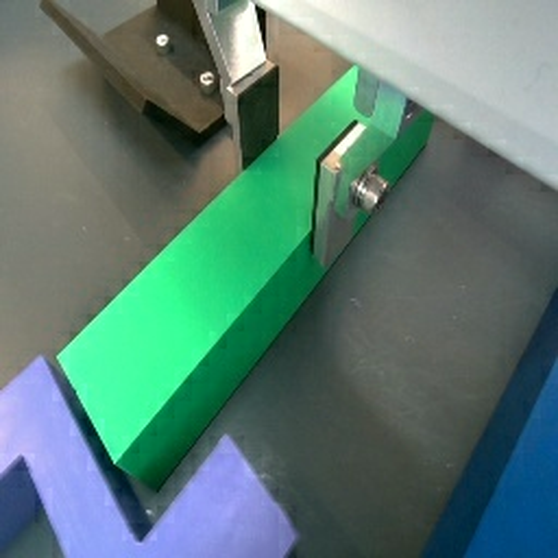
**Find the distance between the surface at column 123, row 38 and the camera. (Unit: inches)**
9.7in

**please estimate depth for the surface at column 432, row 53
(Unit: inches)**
2.5in

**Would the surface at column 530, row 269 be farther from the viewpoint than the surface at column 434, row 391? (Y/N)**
Y

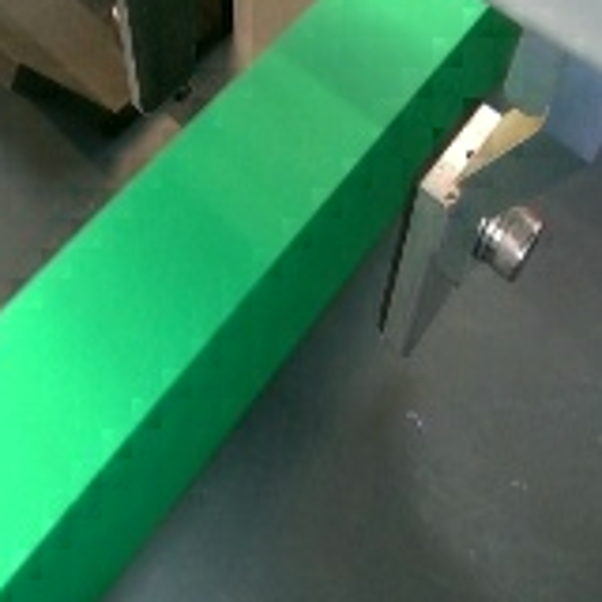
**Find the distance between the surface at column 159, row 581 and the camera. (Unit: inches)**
5.1in

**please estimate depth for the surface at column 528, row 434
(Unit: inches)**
6.0in

